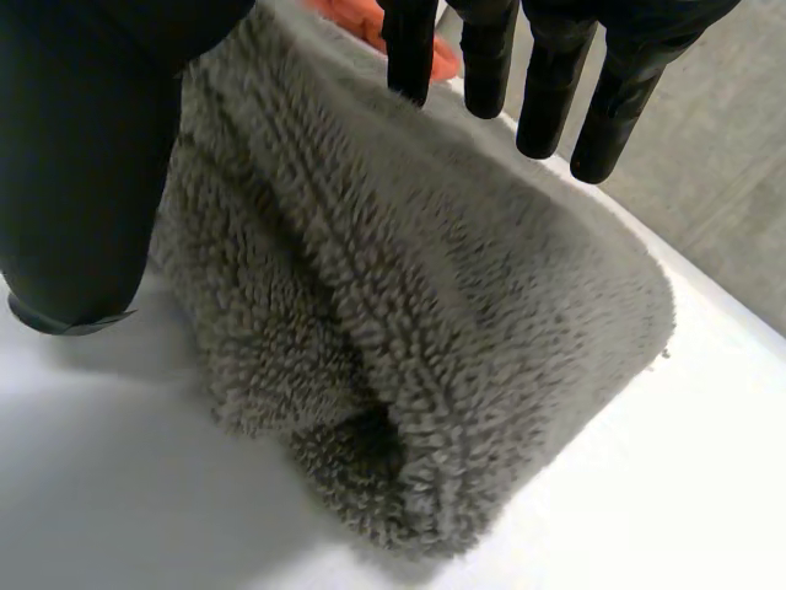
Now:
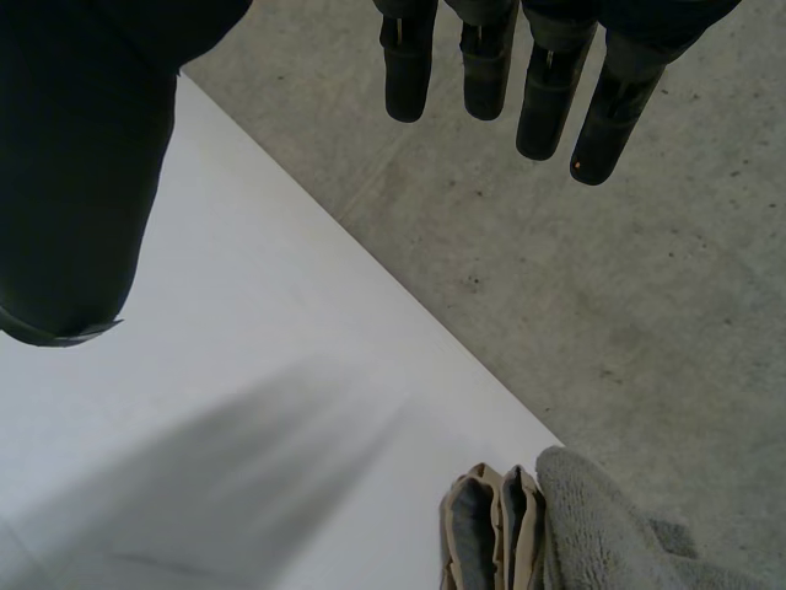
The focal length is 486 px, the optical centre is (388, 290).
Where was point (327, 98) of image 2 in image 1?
[671, 119]
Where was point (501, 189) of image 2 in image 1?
out of view
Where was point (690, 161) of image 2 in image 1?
out of view
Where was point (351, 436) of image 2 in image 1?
out of view
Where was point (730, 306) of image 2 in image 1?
out of view
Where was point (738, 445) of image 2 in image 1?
out of view
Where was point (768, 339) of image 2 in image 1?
out of view
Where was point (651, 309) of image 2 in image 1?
out of view
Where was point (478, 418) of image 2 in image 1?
out of view
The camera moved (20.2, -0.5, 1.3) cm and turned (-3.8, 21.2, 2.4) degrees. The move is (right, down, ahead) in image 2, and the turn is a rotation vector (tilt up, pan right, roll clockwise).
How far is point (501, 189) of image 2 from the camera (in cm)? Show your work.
Same point in image 1: out of view, so can't triangulate
Depth by eye ≈ 63.1 cm
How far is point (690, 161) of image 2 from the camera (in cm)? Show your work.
Same point in image 1: out of view, so can't triangulate
Depth by eye ≈ 55.0 cm
